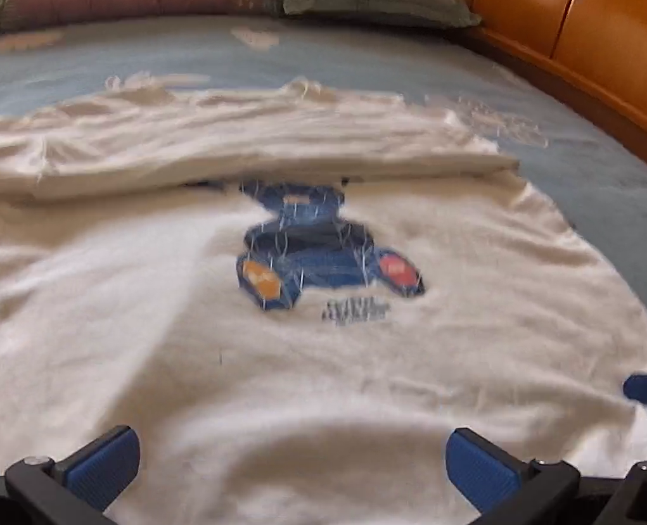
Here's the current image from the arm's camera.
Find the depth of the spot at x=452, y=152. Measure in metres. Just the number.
0.364
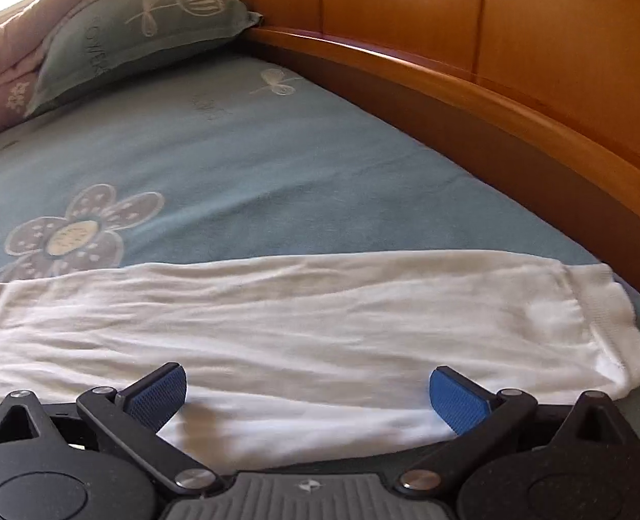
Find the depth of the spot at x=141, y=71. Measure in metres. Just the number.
0.579
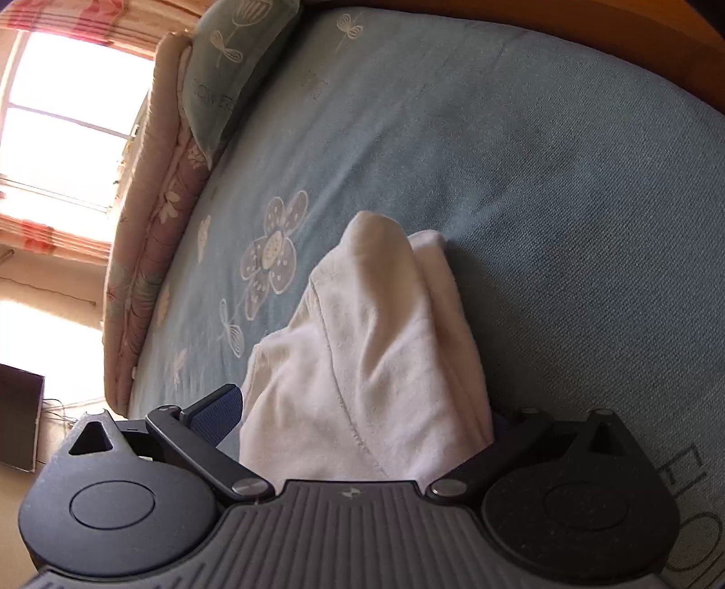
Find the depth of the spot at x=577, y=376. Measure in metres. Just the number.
0.109
